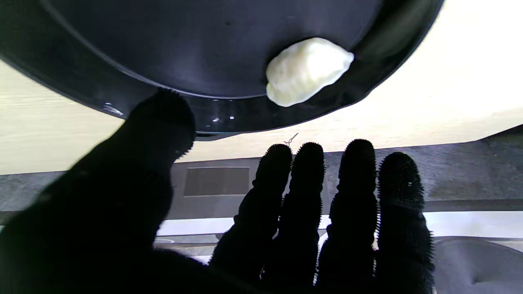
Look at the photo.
Please tell me the depth of the pale dumpling as seen from the camera.
1) 10.3 centimetres
2) 15.8 centimetres
Answer:
2)
From this photo, how wide is the pale dumpling?
1) 2.0 centimetres
2) 7.4 centimetres
3) 3.8 centimetres
4) 14.3 centimetres
Answer:
3)
How long is the pale dumpling in actual size?
1) 6.3 centimetres
2) 9.8 centimetres
3) 15.2 centimetres
4) 23.6 centimetres
Answer:
1)
